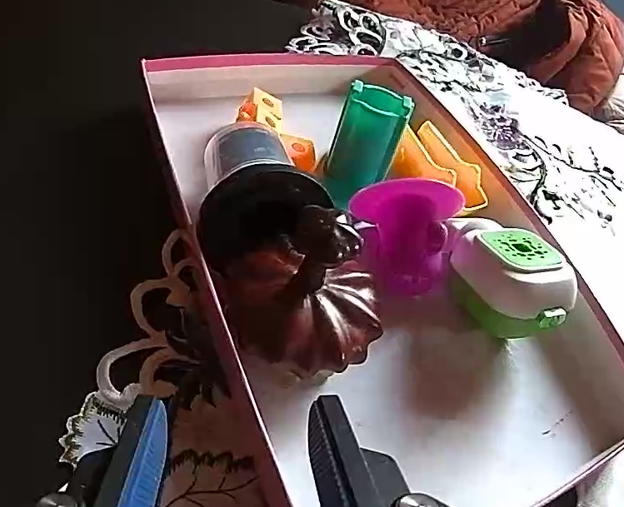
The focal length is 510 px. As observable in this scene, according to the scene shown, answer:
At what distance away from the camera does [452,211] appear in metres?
0.237

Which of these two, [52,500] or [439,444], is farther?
[439,444]

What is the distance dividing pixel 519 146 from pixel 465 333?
0.720 feet

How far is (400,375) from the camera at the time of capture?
0.216m

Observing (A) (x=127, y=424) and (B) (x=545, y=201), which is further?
(B) (x=545, y=201)

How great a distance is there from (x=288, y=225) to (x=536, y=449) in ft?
0.497

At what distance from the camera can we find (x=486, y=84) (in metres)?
0.467

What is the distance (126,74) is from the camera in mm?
328

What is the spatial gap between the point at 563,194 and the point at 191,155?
274 millimetres

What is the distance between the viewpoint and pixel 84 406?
6.79 inches

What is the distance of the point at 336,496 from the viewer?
0.086m

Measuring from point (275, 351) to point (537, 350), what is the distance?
0.489ft

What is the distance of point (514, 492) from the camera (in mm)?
190

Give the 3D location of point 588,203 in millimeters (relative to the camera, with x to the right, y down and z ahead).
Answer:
(223, -41, 367)

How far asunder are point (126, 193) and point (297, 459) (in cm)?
15.8

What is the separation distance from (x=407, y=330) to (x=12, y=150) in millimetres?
236

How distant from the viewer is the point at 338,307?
186mm

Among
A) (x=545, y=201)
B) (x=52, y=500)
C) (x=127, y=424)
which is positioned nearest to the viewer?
(x=52, y=500)

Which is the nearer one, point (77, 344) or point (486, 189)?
point (77, 344)

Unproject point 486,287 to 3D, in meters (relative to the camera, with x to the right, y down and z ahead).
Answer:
(0.078, 0.014, 0.219)

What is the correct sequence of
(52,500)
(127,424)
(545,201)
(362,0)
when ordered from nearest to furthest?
(52,500)
(127,424)
(545,201)
(362,0)

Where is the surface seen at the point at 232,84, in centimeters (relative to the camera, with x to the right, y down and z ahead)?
(-5.0, -11.2, 32.3)

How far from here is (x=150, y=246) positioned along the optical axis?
232 millimetres
